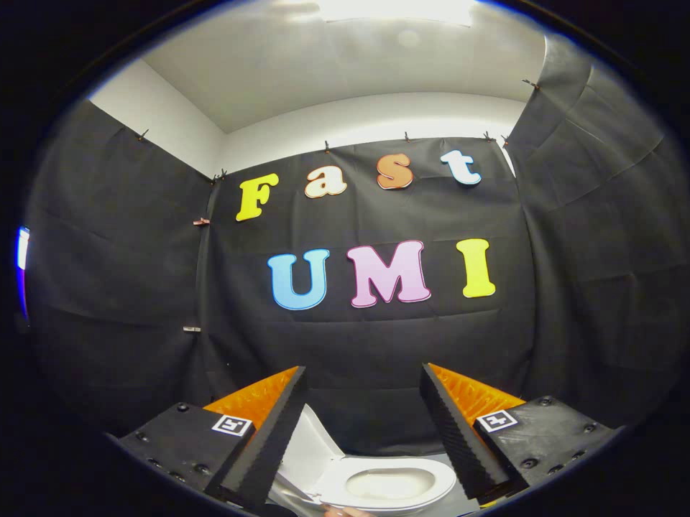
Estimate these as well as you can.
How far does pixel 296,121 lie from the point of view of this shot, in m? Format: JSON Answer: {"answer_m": 2.600}
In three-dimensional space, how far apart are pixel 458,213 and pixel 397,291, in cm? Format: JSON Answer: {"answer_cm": 52.7}
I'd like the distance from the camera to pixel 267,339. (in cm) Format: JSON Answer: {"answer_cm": 102.2}
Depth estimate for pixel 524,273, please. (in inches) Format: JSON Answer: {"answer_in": 32.2}
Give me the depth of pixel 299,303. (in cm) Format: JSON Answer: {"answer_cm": 105.0}
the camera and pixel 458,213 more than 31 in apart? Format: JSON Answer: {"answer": true}
